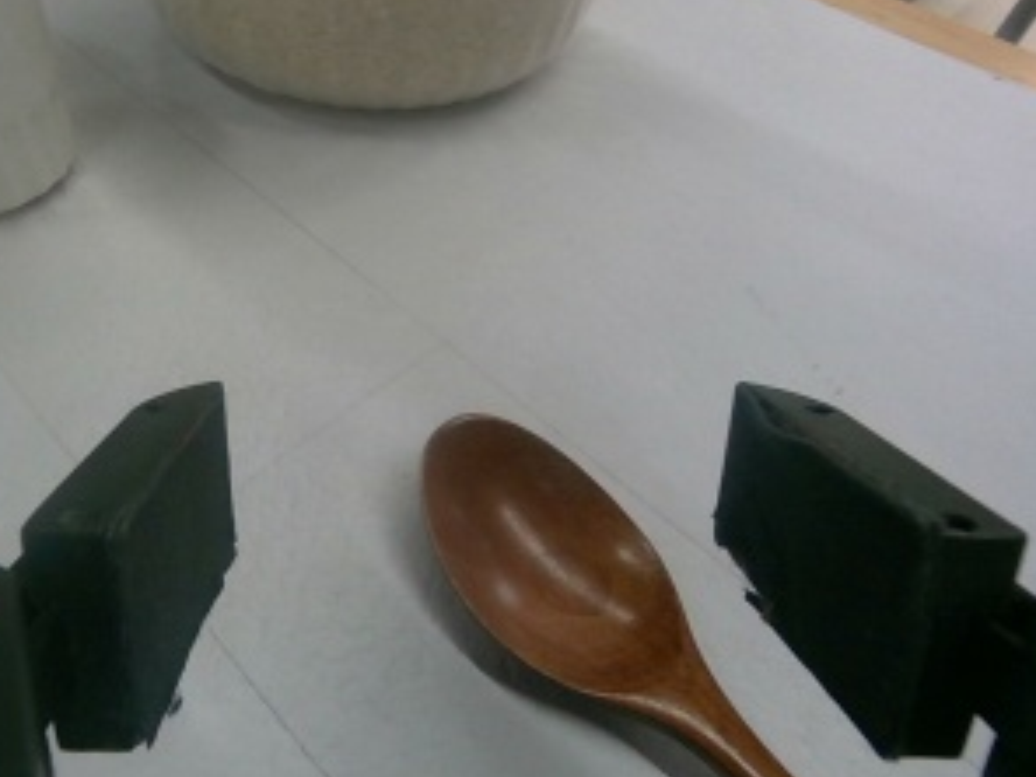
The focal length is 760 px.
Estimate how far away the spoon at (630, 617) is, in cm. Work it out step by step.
Physical span ~ 3.1 cm
Endpoints: (565, 684), (671, 577)
Span in the image = sqrt((671 - 565)**2 + (684 - 577)**2) = 151 px
Distance = focal length * physical span / span in the image = 760 * 3.1 / 151 = 15.6 cm
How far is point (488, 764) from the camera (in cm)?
14.1
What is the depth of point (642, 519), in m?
0.177
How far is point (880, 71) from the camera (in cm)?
32.4
